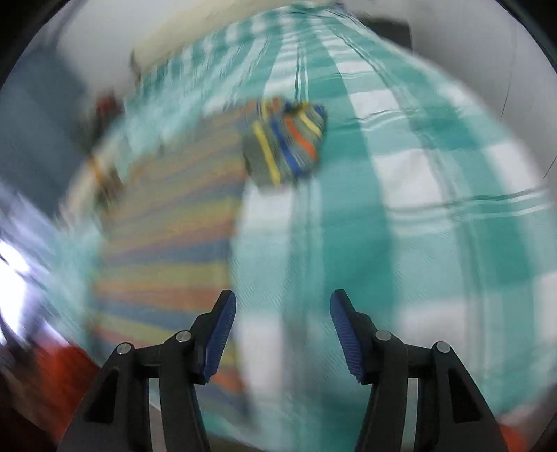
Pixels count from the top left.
From the camera's viewpoint, the closer of the spot at (261, 183) and the spot at (395, 242) is the spot at (395, 242).
The spot at (115, 269) sits 31 centimetres from the camera.
The spot at (204, 164) lies at roughly 33 centimetres from the camera.
In this image, the depth of the spot at (180, 274) is roughly 25 centimetres.
distance from the spot at (204, 164) to the spot at (115, 269) is roughly 26 centimetres
The segment joining the spot at (395, 242) and the spot at (406, 280) has a length of 4 centimetres.
The spot at (406, 280) lies at roughly 17 centimetres from the camera.
The spot at (287, 270) is at a depth of 21 centimetres.
